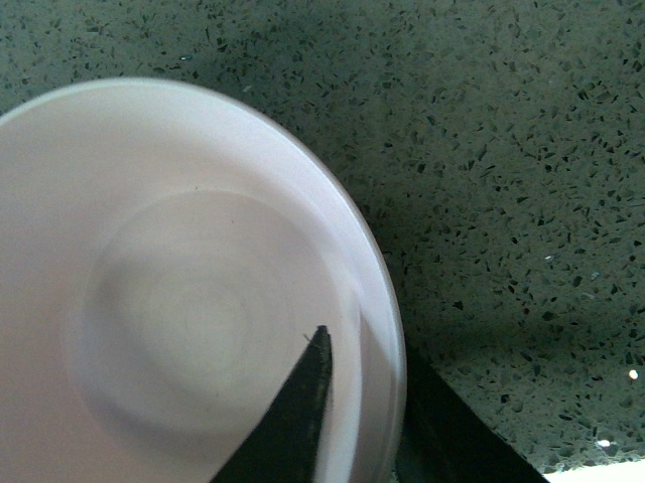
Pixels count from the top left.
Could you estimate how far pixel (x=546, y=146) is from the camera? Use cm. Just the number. 11
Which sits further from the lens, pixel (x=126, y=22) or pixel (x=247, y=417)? pixel (x=126, y=22)
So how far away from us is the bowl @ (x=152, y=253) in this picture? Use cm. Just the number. 12
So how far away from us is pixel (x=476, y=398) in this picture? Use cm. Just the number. 11
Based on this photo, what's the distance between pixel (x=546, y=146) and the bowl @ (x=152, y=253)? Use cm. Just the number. 12
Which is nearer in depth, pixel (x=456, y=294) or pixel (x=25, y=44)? pixel (x=456, y=294)
